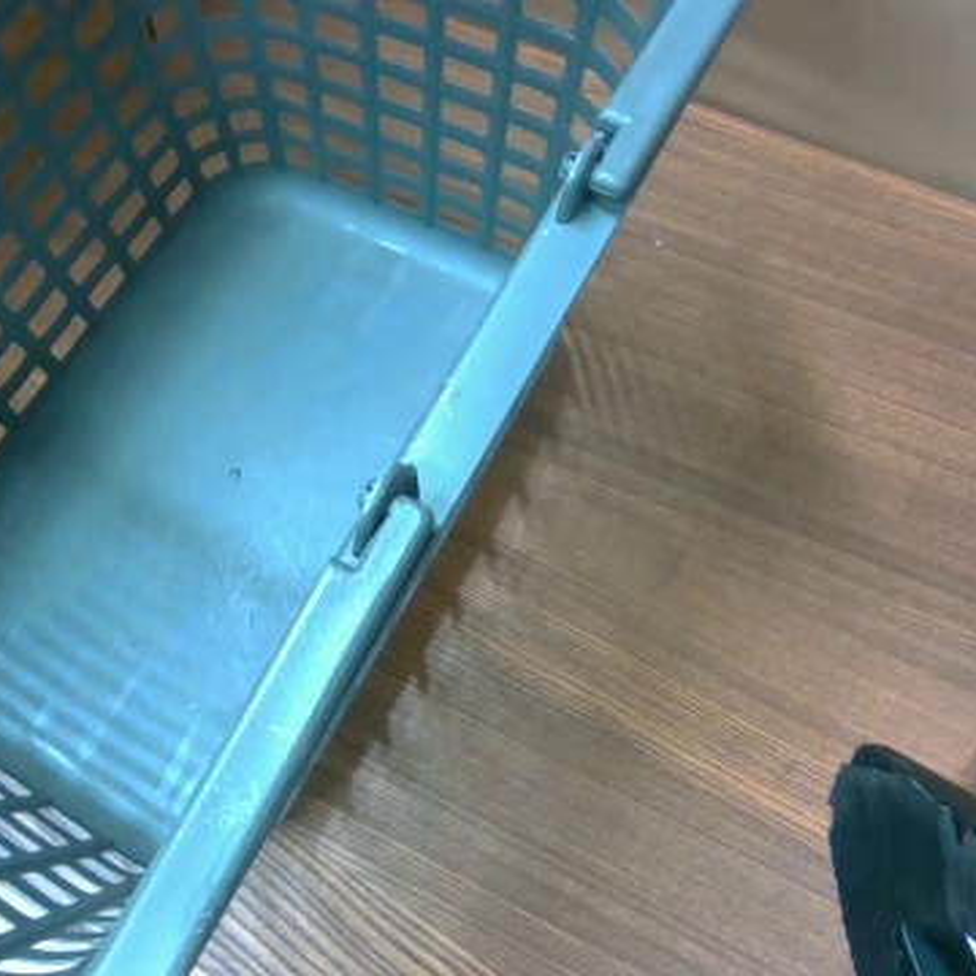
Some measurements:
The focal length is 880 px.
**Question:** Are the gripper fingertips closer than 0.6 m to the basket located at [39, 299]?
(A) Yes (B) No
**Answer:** A

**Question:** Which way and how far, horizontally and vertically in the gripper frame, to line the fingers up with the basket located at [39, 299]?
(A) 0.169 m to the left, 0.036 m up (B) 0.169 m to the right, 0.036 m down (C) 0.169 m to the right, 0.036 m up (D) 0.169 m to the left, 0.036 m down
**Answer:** D

